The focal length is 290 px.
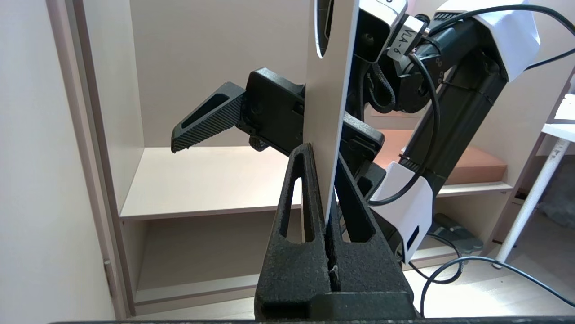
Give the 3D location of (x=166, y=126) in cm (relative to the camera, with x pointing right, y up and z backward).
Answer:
(-46.5, 14.8, -110.4)

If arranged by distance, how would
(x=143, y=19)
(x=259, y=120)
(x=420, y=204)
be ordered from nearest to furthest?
(x=259, y=120)
(x=420, y=204)
(x=143, y=19)

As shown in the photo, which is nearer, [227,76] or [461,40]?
[461,40]

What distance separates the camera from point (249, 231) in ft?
4.096

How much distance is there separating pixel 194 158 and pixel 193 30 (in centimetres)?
44.3

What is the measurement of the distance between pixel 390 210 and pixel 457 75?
21.5 cm

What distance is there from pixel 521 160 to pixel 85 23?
145.1 centimetres

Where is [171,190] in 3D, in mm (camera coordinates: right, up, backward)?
(-374, -79, -925)

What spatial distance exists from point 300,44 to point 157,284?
990mm

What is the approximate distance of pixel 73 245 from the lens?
1.805ft

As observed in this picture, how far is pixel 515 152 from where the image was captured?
3.781ft

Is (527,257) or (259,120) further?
(527,257)

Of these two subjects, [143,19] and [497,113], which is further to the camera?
[497,113]

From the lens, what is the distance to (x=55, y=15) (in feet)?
1.689

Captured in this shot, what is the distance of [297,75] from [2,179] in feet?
3.116

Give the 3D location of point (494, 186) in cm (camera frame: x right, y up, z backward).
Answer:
(81.9, -8.2, -116.9)

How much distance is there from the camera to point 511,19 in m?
0.365

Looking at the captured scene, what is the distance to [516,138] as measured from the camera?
3.743 ft

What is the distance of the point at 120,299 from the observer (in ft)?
2.791

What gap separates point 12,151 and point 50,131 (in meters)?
0.133

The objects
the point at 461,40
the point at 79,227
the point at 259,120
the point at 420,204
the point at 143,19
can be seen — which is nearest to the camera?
the point at 259,120

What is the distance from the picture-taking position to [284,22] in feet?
3.420

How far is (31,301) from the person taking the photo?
376mm
